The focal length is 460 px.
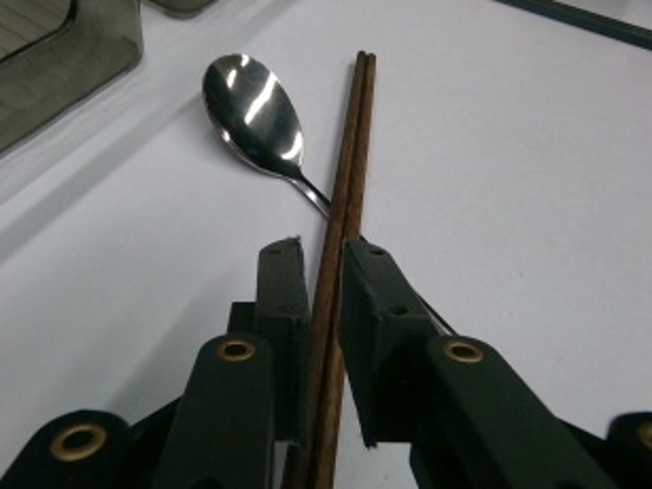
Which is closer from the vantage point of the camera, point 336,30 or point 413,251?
point 413,251

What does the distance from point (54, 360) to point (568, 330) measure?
6.58 inches

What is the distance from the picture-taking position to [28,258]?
0.440ft

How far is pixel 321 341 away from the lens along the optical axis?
0.423 feet

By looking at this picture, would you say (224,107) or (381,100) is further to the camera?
(381,100)

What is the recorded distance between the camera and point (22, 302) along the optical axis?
0.415ft

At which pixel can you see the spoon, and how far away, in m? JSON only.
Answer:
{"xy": [255, 113], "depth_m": 0.172}

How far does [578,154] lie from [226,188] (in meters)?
0.167

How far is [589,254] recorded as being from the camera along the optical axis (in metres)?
0.192

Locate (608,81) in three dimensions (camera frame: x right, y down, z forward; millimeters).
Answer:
(154, -89, 269)

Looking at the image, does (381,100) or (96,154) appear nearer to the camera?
(96,154)

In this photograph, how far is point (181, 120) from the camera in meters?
0.180

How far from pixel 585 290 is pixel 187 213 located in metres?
0.149

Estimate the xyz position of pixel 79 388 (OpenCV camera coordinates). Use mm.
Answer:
(-67, 39, 118)

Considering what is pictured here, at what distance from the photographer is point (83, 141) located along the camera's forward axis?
0.163 m

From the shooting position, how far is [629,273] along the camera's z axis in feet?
0.629

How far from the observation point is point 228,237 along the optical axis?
156mm

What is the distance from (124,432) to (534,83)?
260 millimetres
